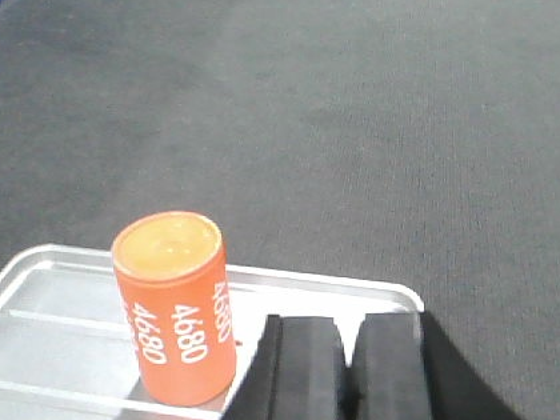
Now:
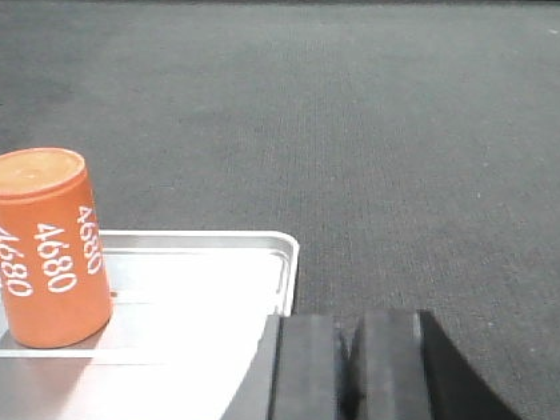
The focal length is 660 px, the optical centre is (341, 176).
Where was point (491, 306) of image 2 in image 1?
out of view
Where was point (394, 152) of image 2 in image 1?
[526, 181]
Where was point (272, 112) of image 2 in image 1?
[396, 115]
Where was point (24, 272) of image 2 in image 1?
[160, 344]
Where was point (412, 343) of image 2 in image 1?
on the gripper
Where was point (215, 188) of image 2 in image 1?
[336, 214]
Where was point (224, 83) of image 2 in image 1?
[346, 72]
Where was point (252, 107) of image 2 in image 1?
[375, 107]
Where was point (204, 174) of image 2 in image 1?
[326, 193]
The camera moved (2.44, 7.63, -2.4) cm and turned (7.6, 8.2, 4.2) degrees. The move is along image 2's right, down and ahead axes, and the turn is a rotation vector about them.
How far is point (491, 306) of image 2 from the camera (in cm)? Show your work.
In image 1: out of view, so can't triangulate
Depth: about 34.0 cm
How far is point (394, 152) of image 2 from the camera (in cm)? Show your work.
In image 1: (526, 181)
Lens distortion: small
Without the rotation = (526, 181) rotated by (-7.6, -8.2, -4.2) degrees = (432, 258)
Shift in y = 258 - 152 = 106 px
Pixels from centre = 258 - 176 = 82 px
Depth = (focal length * move down - pixels from centre * move ahead) / shift = (660 * 7.63 - 82 * (-2.4)) / 106 = (5035.8 - (-196.8)) / 106 = 5232.6 / 106 = 49.4 cm
